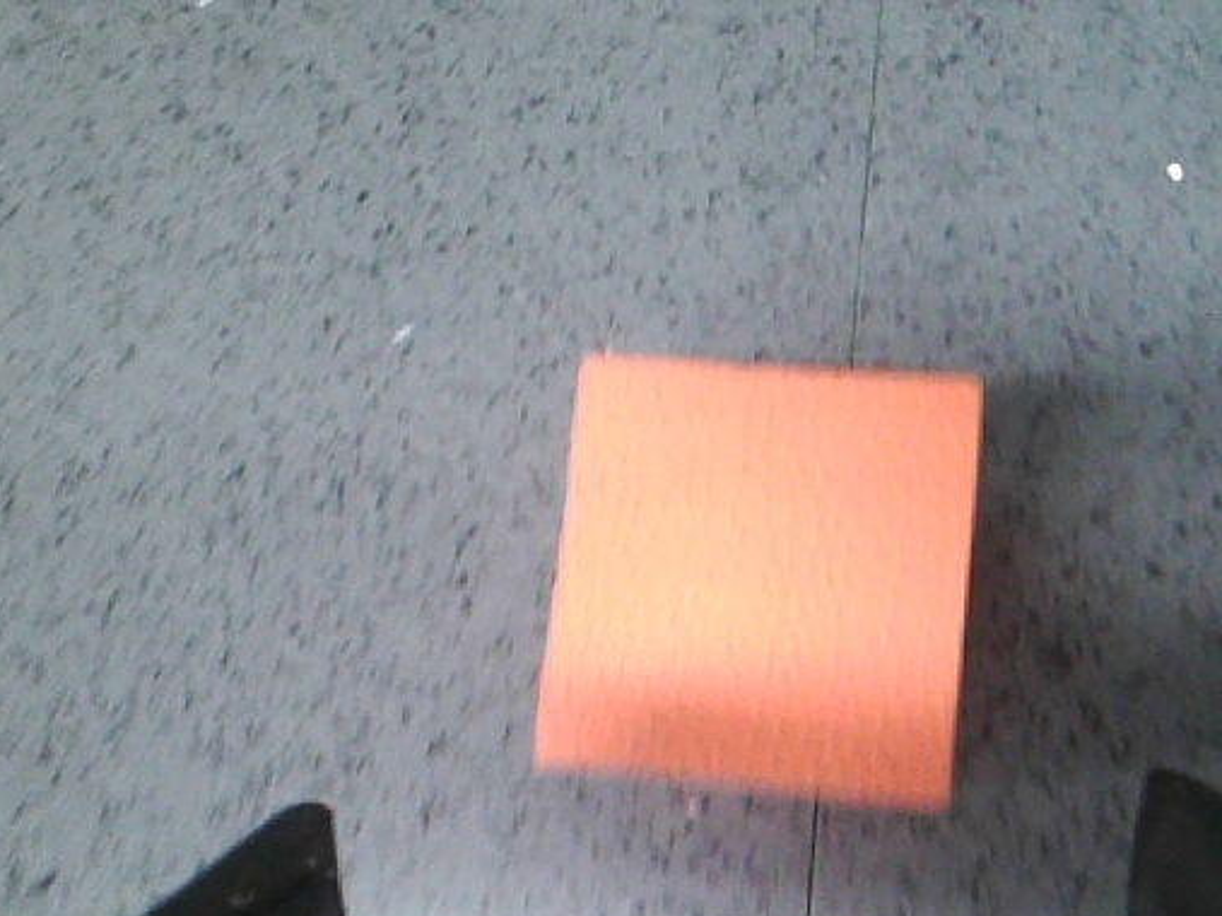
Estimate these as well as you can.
Is the orange cube more than 5in in width?
1: No 2: Yes
=> 1: No
